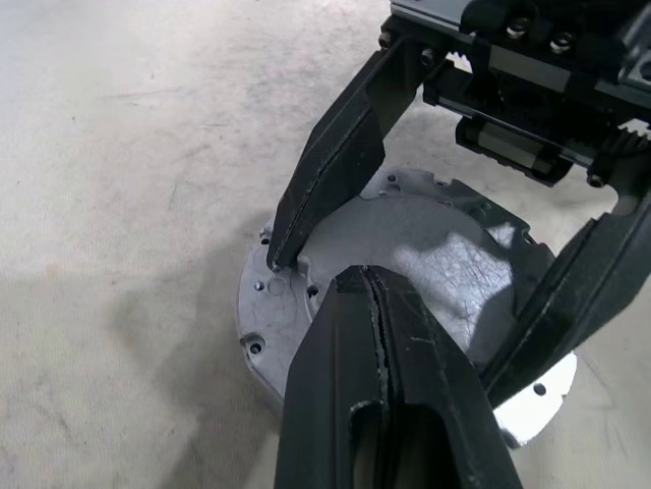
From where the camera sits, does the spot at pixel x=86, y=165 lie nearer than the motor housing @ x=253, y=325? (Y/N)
N.

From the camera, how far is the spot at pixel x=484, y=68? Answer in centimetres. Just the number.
11.5

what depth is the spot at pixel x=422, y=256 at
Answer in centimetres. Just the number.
12.2

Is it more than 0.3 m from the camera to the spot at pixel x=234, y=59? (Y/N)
N.

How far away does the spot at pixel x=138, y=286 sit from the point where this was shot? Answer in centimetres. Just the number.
14.4

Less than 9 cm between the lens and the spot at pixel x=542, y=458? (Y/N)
N.

